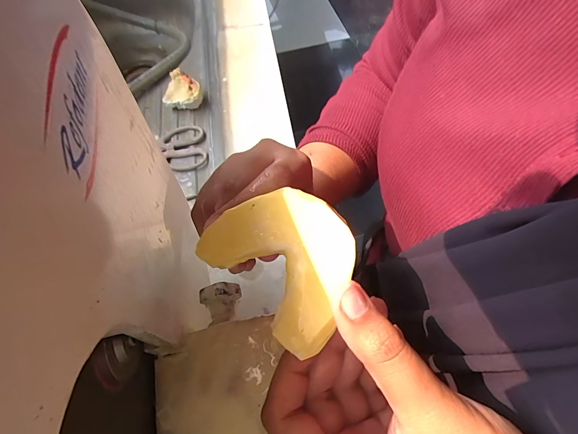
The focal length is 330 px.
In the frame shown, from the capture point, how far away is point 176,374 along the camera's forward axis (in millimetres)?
209

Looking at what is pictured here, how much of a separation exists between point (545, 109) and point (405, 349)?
0.12m

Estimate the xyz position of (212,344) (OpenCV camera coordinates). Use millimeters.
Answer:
(-50, 83, 217)

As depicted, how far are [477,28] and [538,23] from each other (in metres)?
0.03

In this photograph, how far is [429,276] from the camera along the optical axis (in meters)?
0.18

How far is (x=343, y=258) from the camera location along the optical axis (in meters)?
0.14

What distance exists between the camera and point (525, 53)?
15.5cm

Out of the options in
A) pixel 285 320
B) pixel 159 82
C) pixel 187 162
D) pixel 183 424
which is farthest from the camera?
pixel 159 82

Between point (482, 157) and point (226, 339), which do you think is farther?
point (226, 339)

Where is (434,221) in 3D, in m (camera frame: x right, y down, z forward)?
(0.085, 0.003, 0.194)

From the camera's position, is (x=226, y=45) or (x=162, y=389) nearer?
(x=162, y=389)

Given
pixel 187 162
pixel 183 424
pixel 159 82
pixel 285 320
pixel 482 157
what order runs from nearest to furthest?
1. pixel 285 320
2. pixel 482 157
3. pixel 183 424
4. pixel 187 162
5. pixel 159 82

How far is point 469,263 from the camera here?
0.505 feet

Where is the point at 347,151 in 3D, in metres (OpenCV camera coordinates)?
(0.050, -0.056, 0.284)

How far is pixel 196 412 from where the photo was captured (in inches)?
7.82

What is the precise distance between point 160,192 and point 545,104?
221 millimetres

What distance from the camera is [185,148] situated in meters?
0.49

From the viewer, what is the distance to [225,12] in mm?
705

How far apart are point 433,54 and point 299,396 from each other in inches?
7.64

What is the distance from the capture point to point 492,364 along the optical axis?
155 mm

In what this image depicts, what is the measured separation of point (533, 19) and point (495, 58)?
0.02 meters

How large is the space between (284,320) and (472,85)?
153mm

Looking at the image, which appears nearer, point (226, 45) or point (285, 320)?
point (285, 320)
